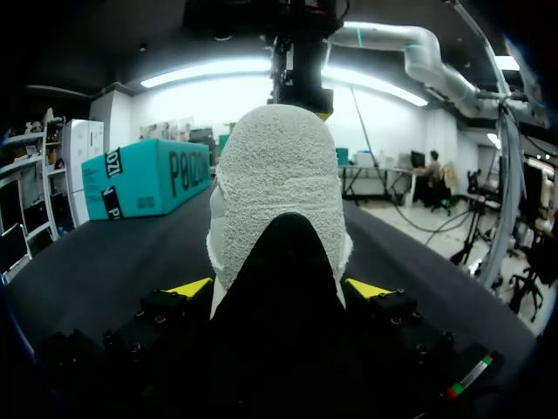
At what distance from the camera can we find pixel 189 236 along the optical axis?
0.235m

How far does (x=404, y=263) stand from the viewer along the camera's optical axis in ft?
0.512

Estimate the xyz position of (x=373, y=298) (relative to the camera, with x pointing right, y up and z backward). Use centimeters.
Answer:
(4.2, -3.8, -6.8)

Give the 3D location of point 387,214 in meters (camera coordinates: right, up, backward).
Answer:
(1.775, -0.002, -2.672)

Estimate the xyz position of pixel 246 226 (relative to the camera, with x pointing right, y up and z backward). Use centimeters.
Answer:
(-1.5, -0.6, -8.4)

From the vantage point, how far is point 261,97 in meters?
2.749

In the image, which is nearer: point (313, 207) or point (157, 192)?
point (313, 207)

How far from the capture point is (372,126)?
3.066 metres

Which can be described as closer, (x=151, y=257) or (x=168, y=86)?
(x=151, y=257)

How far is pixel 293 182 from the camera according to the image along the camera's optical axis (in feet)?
0.279

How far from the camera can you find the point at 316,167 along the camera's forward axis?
8.6 cm

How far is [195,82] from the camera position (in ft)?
8.185

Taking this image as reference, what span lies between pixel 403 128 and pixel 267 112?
4.528 metres

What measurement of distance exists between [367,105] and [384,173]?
145.3 centimetres

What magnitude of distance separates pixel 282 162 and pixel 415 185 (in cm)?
420.0

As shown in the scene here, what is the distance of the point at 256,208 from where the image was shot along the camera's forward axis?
8.4 centimetres

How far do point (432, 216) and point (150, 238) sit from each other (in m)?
3.684

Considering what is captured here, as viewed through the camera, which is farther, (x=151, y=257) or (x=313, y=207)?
(x=151, y=257)

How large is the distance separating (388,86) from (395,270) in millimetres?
4030

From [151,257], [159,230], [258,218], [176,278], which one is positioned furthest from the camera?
[159,230]

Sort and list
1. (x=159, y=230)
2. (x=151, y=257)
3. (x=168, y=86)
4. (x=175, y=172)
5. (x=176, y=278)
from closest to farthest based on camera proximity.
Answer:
(x=176, y=278) → (x=151, y=257) → (x=159, y=230) → (x=175, y=172) → (x=168, y=86)

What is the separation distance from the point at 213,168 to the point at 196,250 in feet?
8.016

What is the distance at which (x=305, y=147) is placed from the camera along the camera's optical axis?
3.38 inches
